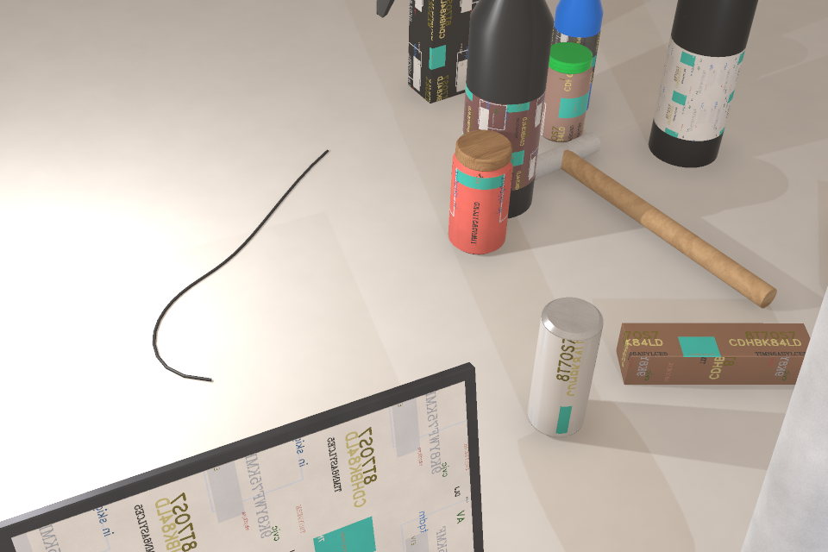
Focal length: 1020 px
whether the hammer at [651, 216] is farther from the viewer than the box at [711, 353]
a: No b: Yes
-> b: Yes
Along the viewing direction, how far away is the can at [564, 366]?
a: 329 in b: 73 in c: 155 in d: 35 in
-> d: 35 in
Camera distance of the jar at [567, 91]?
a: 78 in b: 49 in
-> b: 49 in
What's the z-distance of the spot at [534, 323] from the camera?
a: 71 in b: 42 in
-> b: 42 in
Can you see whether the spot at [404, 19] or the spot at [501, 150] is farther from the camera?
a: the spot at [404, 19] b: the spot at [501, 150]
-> a: the spot at [404, 19]
